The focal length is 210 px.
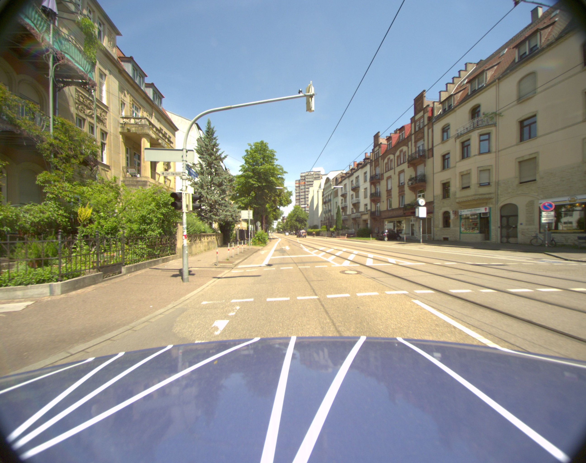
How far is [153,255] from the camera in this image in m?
9.06

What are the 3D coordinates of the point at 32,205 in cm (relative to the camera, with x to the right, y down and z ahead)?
(-1231, -132, 969)

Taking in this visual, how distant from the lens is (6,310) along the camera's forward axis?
434 centimetres

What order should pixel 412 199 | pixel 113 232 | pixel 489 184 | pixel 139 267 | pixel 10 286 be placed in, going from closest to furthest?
1. pixel 10 286
2. pixel 139 267
3. pixel 113 232
4. pixel 489 184
5. pixel 412 199

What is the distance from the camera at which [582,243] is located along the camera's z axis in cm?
1393

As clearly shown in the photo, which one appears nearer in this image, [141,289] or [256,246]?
[141,289]

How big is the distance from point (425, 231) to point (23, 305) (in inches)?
1337

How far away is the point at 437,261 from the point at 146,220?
14866 mm

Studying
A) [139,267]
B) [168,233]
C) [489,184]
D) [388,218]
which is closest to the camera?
[139,267]

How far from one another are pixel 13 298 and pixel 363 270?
32.7 feet

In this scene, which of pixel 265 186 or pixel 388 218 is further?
pixel 388 218

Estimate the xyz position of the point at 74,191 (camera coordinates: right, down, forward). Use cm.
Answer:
(-956, -183, 896)

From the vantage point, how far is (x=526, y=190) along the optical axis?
1696 centimetres

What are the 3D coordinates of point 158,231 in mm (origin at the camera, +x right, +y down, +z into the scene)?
(-6545, -110, 9932)

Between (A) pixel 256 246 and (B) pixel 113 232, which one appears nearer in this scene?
(B) pixel 113 232

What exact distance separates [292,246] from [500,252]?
1751cm

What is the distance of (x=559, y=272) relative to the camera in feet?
26.6

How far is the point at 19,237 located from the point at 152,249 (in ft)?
13.3

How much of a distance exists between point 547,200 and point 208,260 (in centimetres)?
2482

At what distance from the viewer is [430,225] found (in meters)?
27.4

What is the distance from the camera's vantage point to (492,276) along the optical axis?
722 cm

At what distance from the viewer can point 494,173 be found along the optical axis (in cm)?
1920

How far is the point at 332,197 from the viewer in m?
67.2
